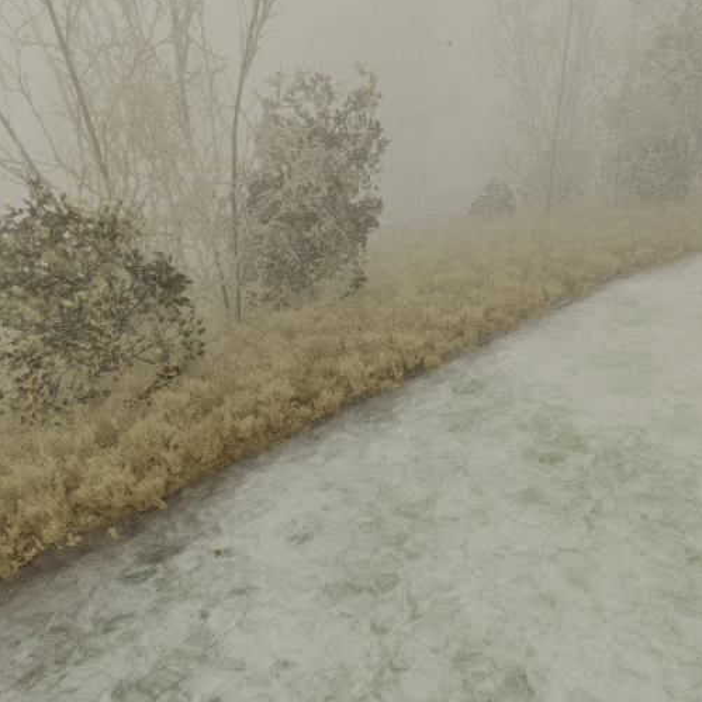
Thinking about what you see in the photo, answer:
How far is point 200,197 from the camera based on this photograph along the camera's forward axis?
407 inches

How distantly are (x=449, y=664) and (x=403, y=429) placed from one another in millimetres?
3254

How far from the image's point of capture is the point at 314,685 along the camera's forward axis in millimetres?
3349

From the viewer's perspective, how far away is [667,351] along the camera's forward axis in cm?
799

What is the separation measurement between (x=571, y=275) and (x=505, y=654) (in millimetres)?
9862

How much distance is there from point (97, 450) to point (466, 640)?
17.8ft

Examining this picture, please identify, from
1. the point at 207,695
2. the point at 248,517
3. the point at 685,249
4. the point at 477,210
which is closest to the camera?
the point at 207,695

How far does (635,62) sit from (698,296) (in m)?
13.5

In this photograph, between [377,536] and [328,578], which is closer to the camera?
[328,578]

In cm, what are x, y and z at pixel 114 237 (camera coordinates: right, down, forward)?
(-351, -168, 666)

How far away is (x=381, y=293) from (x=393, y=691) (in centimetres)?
1022

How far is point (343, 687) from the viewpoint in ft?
11.0

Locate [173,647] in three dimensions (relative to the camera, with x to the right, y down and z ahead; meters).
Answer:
(-1.52, 2.55, 3.67)

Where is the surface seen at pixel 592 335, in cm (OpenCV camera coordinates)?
(464, -28, 885)

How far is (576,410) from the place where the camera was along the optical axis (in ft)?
21.5

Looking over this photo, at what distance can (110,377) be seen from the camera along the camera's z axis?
7996 mm

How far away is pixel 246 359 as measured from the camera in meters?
8.81

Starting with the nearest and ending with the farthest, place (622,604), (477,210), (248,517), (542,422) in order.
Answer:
(622,604)
(248,517)
(542,422)
(477,210)

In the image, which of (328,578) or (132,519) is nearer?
(328,578)

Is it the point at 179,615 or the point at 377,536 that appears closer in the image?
the point at 179,615

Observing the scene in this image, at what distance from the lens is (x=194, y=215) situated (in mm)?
10479

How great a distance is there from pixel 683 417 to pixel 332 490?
15.8 ft

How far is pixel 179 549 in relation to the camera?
15.3ft
